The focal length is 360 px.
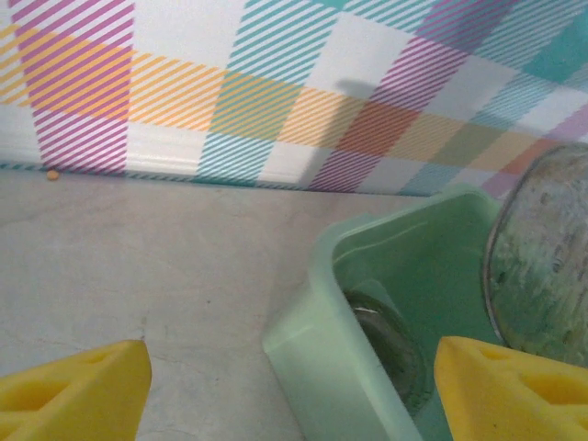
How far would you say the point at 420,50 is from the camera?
38.7cm

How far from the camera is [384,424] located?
21.1cm

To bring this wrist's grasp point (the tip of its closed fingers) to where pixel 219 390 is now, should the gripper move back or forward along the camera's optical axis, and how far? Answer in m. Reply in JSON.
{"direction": "forward", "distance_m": 0.265}

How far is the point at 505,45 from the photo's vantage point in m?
0.404

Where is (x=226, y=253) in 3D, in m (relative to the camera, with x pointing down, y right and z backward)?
(0.038, -0.076, -0.441)

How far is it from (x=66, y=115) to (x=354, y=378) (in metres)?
0.370

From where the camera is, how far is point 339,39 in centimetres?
35.6

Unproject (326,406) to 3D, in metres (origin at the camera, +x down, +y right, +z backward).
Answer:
(0.151, 0.031, -0.294)

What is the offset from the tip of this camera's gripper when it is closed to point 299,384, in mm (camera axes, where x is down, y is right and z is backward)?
(116, 9, -241)

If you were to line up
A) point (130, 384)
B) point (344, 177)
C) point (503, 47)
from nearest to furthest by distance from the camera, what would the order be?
point (130, 384) < point (503, 47) < point (344, 177)

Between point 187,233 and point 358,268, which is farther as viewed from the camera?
point 187,233

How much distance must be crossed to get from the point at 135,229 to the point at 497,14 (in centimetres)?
45.2

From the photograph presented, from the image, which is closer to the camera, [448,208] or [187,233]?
[448,208]

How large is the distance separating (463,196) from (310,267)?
0.206 meters

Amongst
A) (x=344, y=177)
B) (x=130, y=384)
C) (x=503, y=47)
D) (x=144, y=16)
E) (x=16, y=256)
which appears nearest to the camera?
(x=130, y=384)

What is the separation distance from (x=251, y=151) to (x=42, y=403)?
1.375 feet

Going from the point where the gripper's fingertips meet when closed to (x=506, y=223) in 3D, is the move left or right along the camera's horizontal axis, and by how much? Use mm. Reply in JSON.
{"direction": "right", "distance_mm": 170}

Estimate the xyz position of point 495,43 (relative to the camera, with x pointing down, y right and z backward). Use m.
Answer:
(-0.200, 0.232, -0.400)

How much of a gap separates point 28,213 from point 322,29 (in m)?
0.354

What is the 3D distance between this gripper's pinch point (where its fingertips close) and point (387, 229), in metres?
0.240

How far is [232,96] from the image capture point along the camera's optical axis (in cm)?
39.2

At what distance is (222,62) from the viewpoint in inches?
13.89

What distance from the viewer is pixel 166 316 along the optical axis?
375 mm

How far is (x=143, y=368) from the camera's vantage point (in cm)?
9.1

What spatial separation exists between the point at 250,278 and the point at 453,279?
0.242 meters

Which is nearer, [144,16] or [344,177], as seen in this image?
[144,16]

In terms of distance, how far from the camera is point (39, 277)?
13.70 inches
